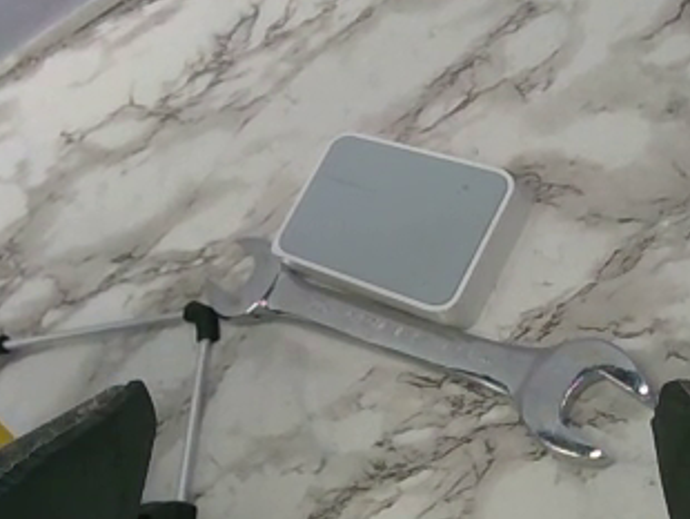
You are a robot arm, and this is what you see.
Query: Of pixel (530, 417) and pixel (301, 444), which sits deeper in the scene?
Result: Pixel (301, 444)
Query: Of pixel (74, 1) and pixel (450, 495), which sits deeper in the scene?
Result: Pixel (74, 1)
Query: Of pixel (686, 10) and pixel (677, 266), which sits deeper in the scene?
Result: Pixel (686, 10)
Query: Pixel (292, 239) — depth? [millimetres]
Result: 410 mm
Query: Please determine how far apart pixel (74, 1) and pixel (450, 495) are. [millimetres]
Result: 463 mm
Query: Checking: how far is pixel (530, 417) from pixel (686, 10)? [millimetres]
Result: 203 mm
